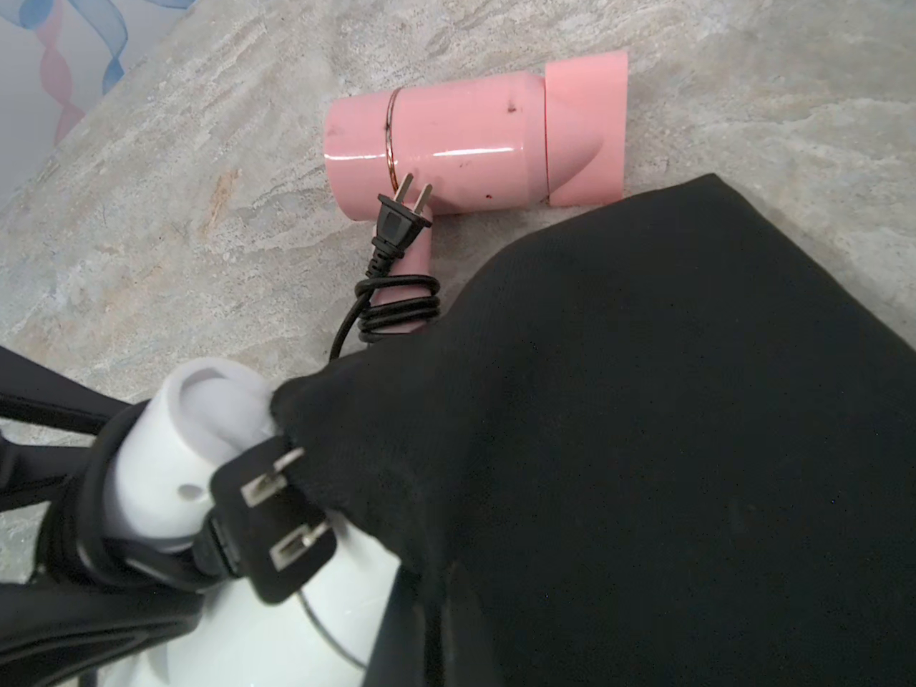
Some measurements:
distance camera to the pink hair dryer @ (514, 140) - 220 mm.
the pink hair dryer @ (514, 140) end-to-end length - 143 mm.
